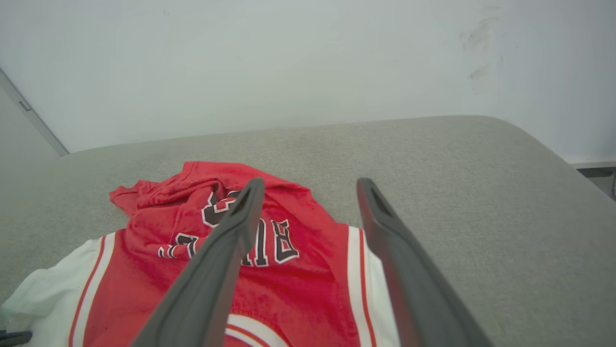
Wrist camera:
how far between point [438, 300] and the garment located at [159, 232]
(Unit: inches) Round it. 11 in
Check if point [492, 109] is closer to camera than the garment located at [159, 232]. no
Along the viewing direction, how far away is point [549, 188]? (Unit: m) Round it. 0.28 m
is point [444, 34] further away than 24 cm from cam yes
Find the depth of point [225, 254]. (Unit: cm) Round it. 7 cm
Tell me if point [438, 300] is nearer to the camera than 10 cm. yes
